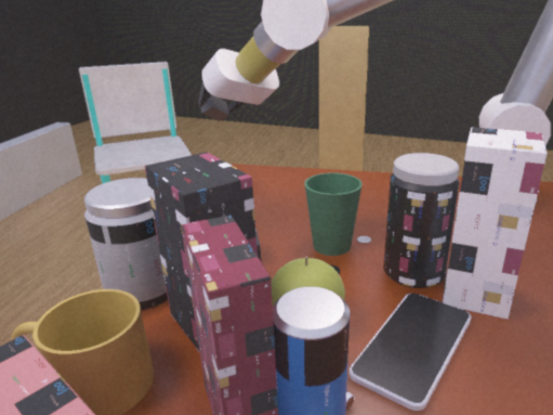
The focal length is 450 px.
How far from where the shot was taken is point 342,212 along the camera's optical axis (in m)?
0.572

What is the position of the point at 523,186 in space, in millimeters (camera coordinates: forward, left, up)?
(413, -236, 19)

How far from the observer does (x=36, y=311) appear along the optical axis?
1.880 m

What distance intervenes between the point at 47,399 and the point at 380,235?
48.0cm

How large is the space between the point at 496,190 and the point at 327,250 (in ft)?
0.798

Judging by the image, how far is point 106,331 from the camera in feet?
1.455

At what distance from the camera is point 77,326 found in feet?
1.403

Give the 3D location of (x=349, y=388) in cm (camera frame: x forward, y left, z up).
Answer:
(40.1, -6.7, -16.5)

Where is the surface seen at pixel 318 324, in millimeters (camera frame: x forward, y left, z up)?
(282, -27, -74)

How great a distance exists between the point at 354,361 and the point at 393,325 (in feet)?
0.204

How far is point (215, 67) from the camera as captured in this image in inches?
27.17

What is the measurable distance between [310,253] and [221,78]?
0.986ft

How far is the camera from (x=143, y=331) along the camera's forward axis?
0.402 meters

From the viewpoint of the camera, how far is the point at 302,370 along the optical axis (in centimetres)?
28.8

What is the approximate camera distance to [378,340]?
0.443 metres

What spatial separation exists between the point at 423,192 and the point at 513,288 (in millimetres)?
138

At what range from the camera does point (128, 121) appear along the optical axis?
2387 millimetres
